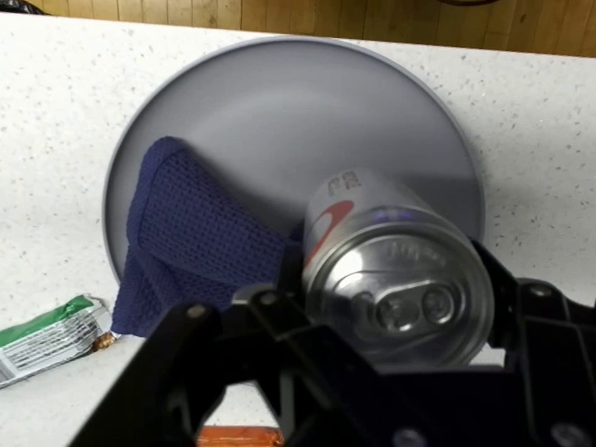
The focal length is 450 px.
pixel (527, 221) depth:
331 mm
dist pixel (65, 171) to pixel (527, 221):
333 mm
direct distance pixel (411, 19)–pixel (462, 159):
890 mm
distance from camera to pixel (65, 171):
318 mm
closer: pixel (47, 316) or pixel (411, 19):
Pixel (47, 316)
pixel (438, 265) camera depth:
137 mm
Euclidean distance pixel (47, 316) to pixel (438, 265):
319 mm
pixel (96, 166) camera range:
316 mm
